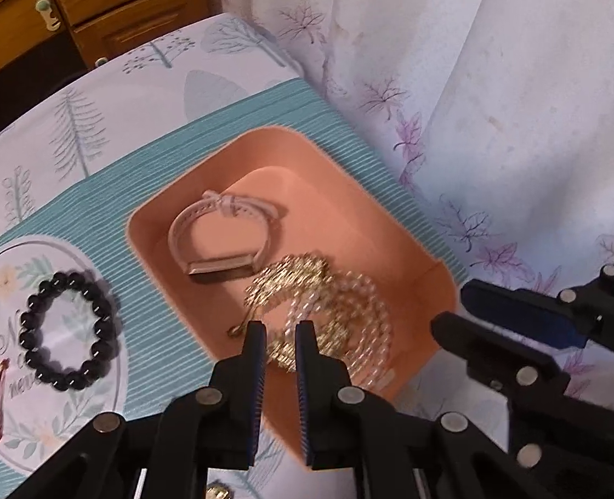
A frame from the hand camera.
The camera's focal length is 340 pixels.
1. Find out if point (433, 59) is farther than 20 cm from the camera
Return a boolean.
true
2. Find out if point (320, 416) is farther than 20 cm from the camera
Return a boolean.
false
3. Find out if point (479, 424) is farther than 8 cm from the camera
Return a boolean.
true
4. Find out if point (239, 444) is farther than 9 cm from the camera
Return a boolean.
false
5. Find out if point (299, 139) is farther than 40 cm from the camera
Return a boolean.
false
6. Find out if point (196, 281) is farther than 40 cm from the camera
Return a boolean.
false
